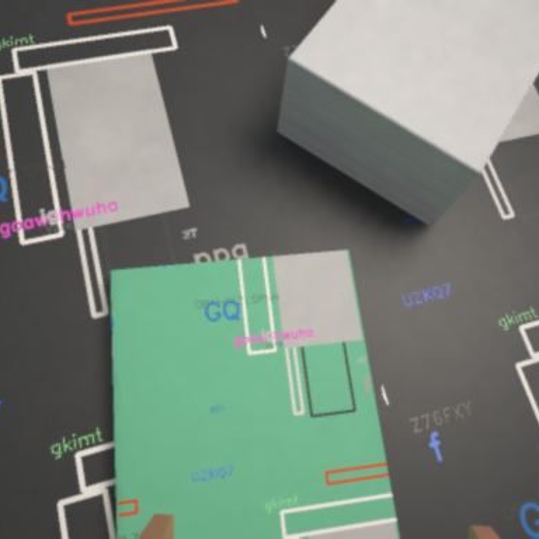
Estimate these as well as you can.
would 0.2 meters of forward travel leave the gripper short of the book located at <246, 402>
True or false?
Answer: False.
Does the extended centerline of the gripper come within 0.031 meters of the spot at pixel <195, 397>? True or false?
Answer: False.
Which is in closer range of the fingertips, the spot at pixel <59, 496> or the spot at pixel <461, 205>? Tell me briefly.
Answer: The nearer one: the spot at pixel <59, 496>.
Homework: in the wrist camera image, how far above or below the gripper axis is the box located at <416, 90> in metres? Tell me briefly.
Answer: 0.151 meters up relative to the gripper axis.
Is the box located at <416, 90> beyond where the jaws end up after a 0.3 meters advance along their pointing direction? True or false?
Answer: False.
How much reach is still needed along the approach axis to get level with the spot at pixel <195, 397> in metres? Tell me briefly.
Answer: Around 0.115 meters to go.
